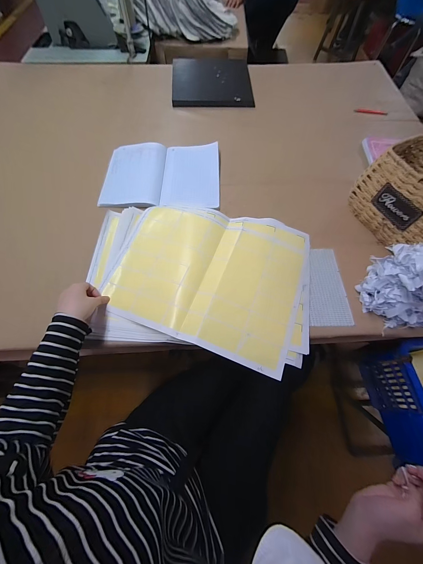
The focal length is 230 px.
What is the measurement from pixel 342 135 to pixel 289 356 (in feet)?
2.726

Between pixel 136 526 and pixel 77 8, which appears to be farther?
pixel 77 8

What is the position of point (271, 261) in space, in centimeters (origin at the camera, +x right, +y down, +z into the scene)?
(14.2, -4.9, 55.0)

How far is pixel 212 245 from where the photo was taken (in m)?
0.572

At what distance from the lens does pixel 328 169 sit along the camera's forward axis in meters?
0.808

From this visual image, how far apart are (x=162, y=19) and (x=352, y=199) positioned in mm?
1250

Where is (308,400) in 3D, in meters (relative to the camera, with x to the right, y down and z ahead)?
(0.452, 0.555, 1.096)

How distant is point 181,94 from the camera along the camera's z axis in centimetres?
86.9

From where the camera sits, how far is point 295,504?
37.66 inches

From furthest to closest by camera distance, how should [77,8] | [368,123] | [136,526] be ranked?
[77,8]
[368,123]
[136,526]

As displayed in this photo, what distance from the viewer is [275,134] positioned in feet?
2.832

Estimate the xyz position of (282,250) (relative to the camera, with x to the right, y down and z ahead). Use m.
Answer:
(0.171, -0.076, 0.568)

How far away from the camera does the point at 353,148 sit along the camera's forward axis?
0.812 metres

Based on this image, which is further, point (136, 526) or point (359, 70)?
point (359, 70)

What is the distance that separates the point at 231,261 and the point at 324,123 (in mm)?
731

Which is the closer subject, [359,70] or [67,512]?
[67,512]

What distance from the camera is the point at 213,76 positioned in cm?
91.4

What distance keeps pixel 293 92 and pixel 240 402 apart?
1.154 metres

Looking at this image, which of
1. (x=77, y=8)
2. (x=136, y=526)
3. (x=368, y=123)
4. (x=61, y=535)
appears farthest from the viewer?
(x=77, y=8)

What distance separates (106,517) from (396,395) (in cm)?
68.2

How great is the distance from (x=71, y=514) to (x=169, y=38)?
1667mm

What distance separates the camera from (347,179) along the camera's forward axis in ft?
2.549

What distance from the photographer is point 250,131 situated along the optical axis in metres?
0.861
